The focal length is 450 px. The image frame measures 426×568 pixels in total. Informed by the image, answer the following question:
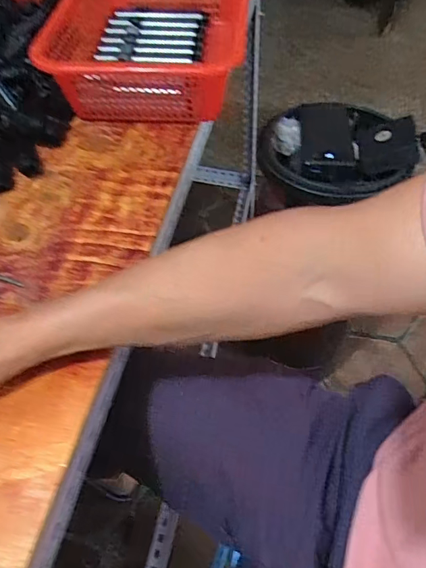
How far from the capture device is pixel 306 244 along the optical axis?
291 millimetres

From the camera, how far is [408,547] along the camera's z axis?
274 millimetres

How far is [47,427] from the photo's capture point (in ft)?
1.15

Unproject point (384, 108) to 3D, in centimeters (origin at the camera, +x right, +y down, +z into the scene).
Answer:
(67.9, -69.5, 176.6)

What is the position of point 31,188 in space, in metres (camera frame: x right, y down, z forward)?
(-0.211, -0.111, 0.519)

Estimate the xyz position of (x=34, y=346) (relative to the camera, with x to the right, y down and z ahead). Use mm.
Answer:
(-136, 48, 340)

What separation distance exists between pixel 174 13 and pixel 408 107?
4.715 ft

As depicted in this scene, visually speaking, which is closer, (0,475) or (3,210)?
(0,475)

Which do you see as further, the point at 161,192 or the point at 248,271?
the point at 161,192

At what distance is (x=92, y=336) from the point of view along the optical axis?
1.111 feet

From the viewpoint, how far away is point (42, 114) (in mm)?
575

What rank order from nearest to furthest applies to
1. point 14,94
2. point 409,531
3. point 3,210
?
point 409,531, point 3,210, point 14,94

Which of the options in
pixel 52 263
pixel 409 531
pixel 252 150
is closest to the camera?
pixel 409 531

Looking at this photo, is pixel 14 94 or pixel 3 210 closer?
pixel 3 210

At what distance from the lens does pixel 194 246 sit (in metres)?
0.33

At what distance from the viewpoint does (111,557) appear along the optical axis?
2.843ft

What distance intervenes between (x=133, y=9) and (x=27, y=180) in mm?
377

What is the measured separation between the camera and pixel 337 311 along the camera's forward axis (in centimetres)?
30.3

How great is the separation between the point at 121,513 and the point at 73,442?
25.54 inches

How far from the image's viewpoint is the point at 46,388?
0.37m

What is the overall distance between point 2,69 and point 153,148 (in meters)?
0.21

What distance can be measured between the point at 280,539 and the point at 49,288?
1.003 ft

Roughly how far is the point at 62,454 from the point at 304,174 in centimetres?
45.5
